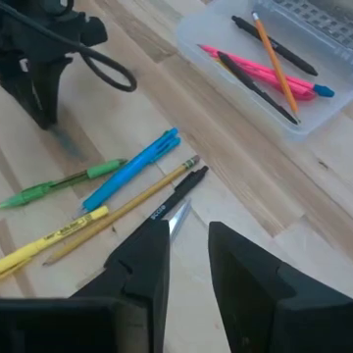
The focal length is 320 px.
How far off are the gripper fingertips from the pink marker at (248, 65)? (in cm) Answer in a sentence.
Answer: The pink marker at (248, 65) lies roughly 35.0 centimeters from the fingertips.
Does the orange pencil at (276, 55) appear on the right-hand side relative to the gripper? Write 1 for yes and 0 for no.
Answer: 1
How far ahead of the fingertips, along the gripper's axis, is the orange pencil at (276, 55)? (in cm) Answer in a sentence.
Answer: The axial distance from the jaws to the orange pencil at (276, 55) is 32.7 centimeters.
